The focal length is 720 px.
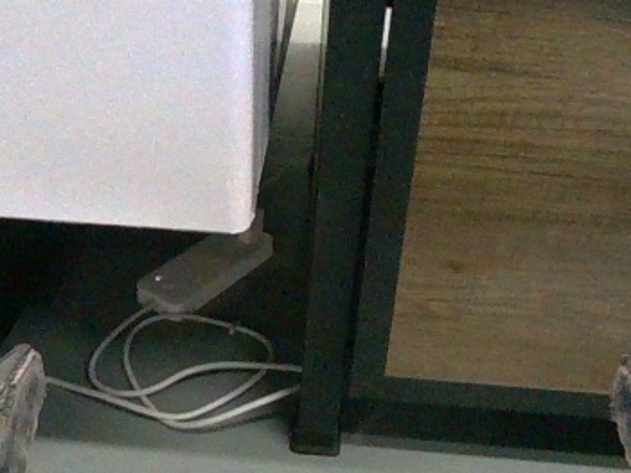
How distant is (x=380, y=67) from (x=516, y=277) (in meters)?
0.228

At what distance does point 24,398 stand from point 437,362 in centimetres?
65.0

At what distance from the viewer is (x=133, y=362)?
0.864 meters

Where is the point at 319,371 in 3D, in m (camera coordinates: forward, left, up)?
(0.734, -0.003, -0.137)

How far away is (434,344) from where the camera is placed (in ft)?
2.292

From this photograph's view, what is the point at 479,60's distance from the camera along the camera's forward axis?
545mm

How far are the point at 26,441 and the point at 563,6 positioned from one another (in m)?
0.520

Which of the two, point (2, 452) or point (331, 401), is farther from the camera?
point (331, 401)

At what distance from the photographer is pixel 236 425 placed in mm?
803

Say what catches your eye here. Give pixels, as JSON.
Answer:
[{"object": "small white power block", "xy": [207, 274]}, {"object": "shelf", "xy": [346, 144]}]

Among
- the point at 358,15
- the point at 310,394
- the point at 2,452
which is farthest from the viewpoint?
the point at 310,394

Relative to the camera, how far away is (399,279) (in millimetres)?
657

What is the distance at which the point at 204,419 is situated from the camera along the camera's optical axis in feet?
2.585

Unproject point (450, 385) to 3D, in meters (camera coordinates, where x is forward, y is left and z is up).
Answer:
(0.729, -0.133, -0.148)

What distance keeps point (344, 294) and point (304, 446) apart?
21.6cm

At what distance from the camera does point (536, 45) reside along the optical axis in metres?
0.539

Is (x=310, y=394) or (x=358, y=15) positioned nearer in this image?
(x=358, y=15)

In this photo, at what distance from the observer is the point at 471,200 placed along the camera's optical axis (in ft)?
1.991
